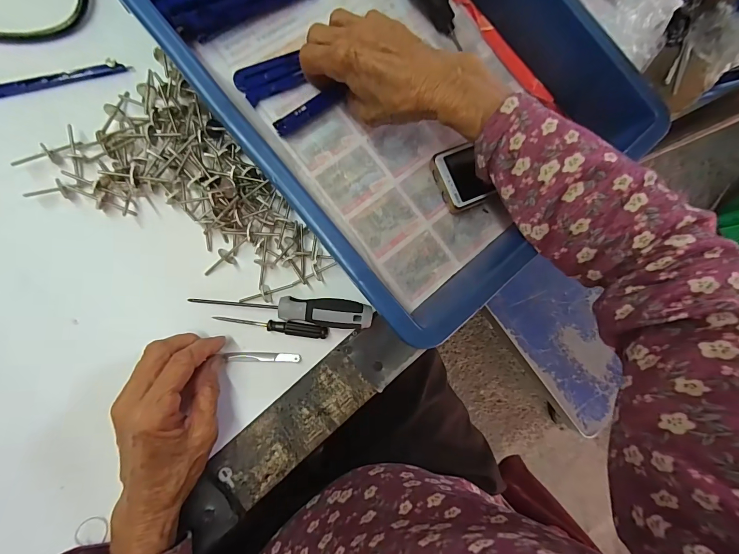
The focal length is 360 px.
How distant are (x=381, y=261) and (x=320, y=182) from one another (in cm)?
8.7

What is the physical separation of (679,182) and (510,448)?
1163 mm

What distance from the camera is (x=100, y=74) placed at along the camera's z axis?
11.59 inches

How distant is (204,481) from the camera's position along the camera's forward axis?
0.28m

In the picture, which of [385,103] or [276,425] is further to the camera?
[276,425]

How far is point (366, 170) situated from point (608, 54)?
22.3 centimetres

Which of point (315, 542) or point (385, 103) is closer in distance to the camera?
point (385, 103)

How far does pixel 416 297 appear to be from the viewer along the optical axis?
313mm

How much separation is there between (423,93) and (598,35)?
18.3cm

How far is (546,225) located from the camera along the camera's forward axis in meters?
0.24

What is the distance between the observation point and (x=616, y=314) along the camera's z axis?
9.09 inches

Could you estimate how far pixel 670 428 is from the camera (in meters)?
0.17

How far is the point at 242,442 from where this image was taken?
0.29 m

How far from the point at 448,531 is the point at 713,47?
57.3 centimetres

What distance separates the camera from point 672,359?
0.18 metres

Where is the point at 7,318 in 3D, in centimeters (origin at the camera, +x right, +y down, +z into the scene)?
(-31.3, 3.6, 30.7)

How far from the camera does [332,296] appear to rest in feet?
1.02

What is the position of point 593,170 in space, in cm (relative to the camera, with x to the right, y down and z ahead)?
(14.2, -6.8, 22.5)

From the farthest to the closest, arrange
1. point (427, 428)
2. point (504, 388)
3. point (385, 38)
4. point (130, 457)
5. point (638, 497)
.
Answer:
point (504, 388)
point (427, 428)
point (385, 38)
point (130, 457)
point (638, 497)

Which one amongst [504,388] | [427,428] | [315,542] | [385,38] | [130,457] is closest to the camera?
[130,457]

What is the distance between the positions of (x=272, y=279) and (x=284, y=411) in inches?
4.40

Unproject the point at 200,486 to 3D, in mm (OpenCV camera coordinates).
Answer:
(-131, 163, 275)
